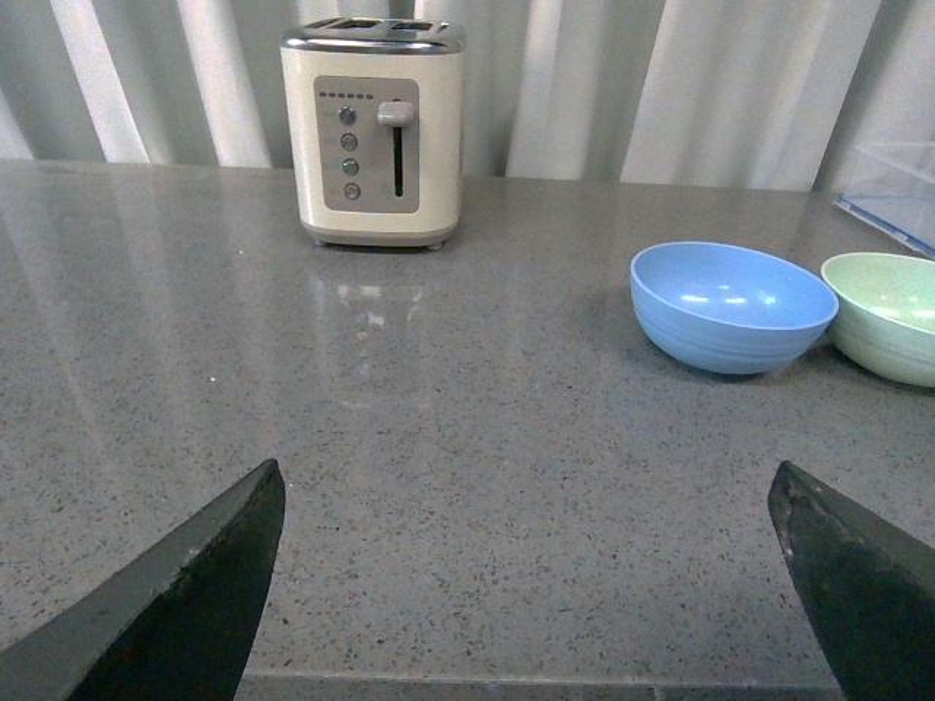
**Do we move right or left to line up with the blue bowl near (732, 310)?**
Right

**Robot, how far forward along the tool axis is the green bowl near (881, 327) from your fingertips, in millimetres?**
251mm

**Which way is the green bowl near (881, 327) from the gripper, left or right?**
Right

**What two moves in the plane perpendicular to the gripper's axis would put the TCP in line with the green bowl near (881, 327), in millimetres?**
Right 256mm; down 97mm

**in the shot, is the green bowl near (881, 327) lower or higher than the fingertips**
Higher

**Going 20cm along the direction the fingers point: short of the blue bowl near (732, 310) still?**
Yes

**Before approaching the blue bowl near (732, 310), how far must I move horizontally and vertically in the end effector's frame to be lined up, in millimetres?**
Right 193mm; down 119mm

